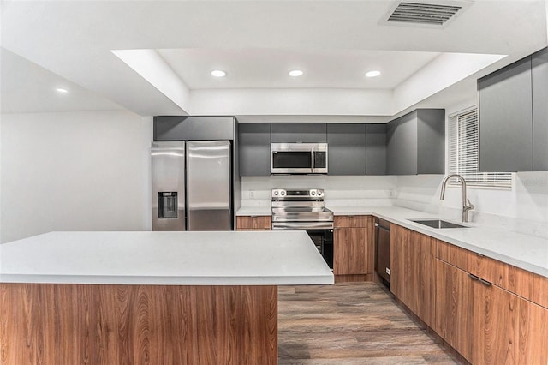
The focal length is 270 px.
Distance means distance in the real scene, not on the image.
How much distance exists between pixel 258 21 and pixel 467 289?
207 centimetres

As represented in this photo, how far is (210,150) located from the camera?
3.26m

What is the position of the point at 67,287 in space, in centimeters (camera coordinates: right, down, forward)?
(-106, 54, 137)

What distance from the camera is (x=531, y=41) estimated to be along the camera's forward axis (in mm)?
1528

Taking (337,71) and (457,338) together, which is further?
(337,71)

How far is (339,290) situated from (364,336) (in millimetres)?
930

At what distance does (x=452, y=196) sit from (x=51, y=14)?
140 inches

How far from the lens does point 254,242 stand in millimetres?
1707

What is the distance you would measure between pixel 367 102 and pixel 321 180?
1.26 m

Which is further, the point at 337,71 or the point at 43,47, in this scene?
the point at 337,71

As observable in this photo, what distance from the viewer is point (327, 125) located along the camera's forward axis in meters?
3.66

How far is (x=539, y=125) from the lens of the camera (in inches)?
64.4

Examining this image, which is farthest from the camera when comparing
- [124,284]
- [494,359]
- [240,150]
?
[240,150]

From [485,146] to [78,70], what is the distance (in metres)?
3.06

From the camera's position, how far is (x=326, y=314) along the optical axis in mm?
2568

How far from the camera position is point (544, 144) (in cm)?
162

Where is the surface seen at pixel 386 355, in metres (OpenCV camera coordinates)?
(0.83, 1.27, 1.97)

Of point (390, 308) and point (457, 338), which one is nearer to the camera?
point (457, 338)

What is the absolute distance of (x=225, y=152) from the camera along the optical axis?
3268 millimetres

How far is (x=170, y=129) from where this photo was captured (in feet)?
10.8

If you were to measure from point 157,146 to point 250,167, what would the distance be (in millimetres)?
1186

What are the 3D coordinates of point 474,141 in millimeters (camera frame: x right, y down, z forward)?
(1977, -401, 2633)

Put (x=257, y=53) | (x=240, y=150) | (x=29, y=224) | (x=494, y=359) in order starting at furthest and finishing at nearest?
1. (x=29, y=224)
2. (x=240, y=150)
3. (x=257, y=53)
4. (x=494, y=359)
